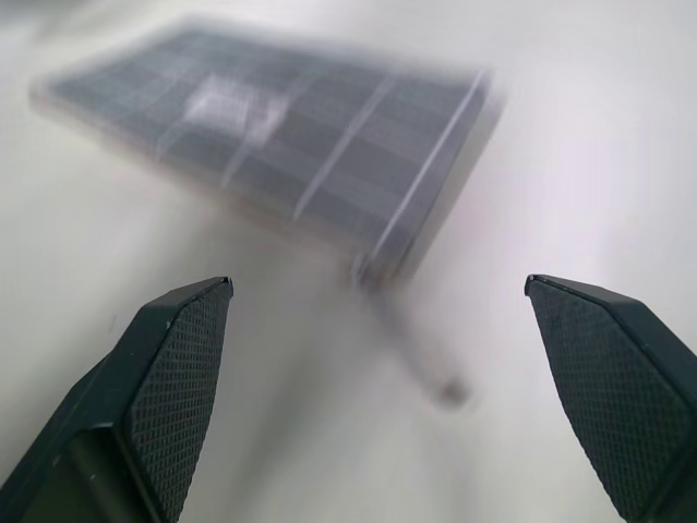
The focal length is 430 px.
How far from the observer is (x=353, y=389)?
6.05 inches

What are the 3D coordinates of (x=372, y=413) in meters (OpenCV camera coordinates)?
(0.008, 0.053, 0.149)

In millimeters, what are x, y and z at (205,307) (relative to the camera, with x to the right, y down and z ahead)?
(-28, 9, 84)

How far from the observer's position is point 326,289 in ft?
0.57

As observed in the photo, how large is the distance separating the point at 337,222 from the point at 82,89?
7.85 inches

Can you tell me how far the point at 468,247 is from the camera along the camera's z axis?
17.6cm

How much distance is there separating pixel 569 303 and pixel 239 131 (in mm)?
188

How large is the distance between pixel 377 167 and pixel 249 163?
2.52 inches

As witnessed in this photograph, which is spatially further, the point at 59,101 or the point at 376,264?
the point at 59,101

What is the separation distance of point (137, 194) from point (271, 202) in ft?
0.24

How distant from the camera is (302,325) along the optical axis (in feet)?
0.55

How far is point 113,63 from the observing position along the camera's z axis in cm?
27.2

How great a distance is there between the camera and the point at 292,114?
22.3 centimetres

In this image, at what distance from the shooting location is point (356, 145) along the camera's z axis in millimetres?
208

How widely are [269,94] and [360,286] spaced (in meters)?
0.13

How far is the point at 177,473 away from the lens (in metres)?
0.07

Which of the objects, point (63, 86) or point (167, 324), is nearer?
point (167, 324)

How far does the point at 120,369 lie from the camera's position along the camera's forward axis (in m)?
0.06

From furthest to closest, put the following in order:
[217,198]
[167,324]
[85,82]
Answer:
[85,82], [217,198], [167,324]

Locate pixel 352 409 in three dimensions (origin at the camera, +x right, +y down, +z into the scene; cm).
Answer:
(0.2, 5.2, 15.1)

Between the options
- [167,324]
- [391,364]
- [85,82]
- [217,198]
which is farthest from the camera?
[85,82]

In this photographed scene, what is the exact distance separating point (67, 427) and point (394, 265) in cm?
13.5

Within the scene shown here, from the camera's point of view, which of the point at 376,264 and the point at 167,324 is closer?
the point at 167,324
